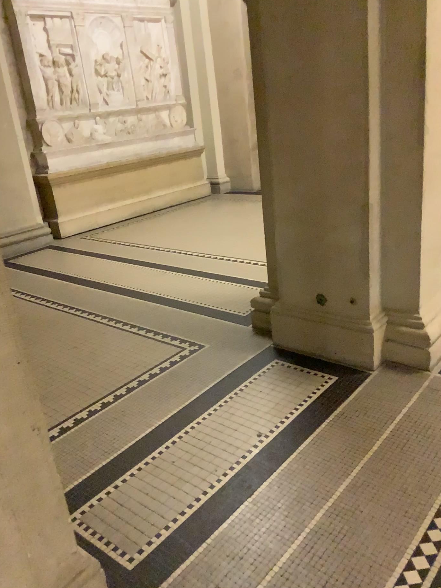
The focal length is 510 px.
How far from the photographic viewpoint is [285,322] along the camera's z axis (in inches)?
112

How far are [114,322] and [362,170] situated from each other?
2013 millimetres

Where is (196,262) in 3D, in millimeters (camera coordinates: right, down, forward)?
(-220, -287, 4624)

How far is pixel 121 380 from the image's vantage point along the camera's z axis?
2779 millimetres

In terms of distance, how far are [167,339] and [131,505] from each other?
142 cm

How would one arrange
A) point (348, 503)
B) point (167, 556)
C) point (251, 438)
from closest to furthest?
point (167, 556) → point (348, 503) → point (251, 438)

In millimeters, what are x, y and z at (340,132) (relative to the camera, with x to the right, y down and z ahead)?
(551, -741, 2320)

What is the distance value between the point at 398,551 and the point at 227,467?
69cm

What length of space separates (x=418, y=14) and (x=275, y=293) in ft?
4.95

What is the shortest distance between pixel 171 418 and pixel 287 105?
160 centimetres

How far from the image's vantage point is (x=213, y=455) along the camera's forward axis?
211 centimetres

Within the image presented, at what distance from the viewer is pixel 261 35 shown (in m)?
2.42

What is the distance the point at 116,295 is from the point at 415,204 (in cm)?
245

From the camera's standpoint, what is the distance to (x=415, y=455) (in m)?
1.98

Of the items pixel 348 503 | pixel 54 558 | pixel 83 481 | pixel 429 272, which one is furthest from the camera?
pixel 429 272

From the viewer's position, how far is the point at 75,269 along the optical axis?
4765 mm

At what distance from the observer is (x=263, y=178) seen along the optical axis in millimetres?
2917

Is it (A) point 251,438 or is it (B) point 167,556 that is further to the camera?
(A) point 251,438

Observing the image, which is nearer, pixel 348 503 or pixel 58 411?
pixel 348 503

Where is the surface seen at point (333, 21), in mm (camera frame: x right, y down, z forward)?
(487, -1173, 2169)

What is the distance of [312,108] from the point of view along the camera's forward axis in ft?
7.79

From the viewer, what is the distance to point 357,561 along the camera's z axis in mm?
1569

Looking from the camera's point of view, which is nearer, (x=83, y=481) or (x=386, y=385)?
(x=83, y=481)
